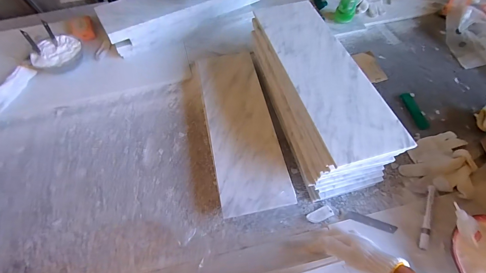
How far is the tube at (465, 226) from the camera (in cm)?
47.0
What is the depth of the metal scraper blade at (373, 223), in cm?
54.0
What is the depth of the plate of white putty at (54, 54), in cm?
76.9
